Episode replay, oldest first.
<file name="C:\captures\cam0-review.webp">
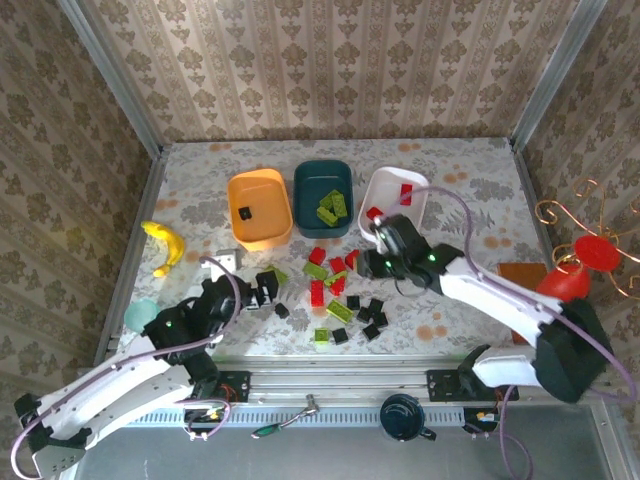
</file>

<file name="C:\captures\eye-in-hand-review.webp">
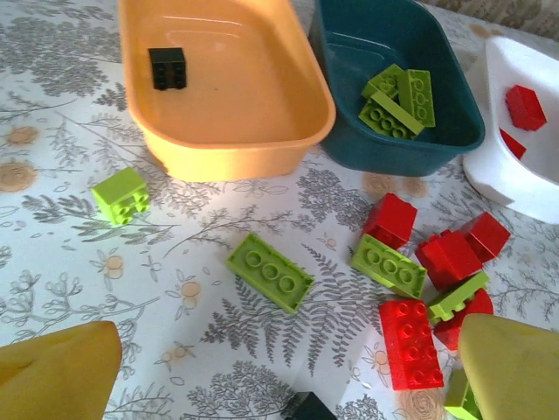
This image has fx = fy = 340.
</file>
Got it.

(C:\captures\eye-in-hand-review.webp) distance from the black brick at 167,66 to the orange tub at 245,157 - 5.2 in.
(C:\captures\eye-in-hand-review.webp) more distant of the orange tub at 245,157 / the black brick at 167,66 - The black brick.
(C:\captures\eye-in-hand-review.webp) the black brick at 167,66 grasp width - 1.2 in.
